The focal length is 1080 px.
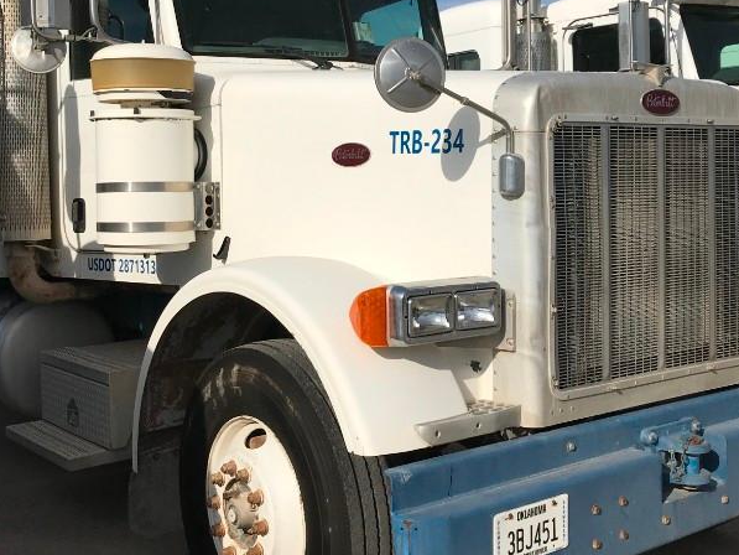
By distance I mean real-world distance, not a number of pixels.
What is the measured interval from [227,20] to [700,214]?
213 cm

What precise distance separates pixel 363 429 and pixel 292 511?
50 centimetres

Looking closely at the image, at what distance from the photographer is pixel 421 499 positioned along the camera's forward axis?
117 inches

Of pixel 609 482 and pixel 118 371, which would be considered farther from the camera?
pixel 118 371

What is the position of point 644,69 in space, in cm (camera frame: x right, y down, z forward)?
(91, -69, 356)

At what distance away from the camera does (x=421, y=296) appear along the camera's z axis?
3045 millimetres

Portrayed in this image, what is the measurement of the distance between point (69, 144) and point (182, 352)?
55.0 inches

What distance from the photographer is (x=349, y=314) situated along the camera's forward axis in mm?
3196

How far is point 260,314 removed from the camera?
12.5ft

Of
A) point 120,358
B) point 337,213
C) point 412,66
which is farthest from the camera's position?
point 120,358

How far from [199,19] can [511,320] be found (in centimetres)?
208

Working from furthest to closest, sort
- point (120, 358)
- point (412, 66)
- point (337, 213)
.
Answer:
1. point (120, 358)
2. point (337, 213)
3. point (412, 66)

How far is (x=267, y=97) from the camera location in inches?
155

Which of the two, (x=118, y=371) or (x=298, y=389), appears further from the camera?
(x=118, y=371)

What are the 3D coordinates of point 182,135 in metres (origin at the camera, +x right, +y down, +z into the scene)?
(-0.72, -0.55, 4.11)

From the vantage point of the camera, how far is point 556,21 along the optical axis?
723 cm

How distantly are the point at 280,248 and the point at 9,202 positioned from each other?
1778 millimetres

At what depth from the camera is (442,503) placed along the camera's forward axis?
297 centimetres

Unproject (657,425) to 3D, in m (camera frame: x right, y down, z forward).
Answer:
(0.90, 0.46, 3.42)

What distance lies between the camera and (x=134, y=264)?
460 cm

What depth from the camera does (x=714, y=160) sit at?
3.68 m

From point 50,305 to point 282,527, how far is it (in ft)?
8.52

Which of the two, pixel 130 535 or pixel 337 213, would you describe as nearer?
pixel 337 213
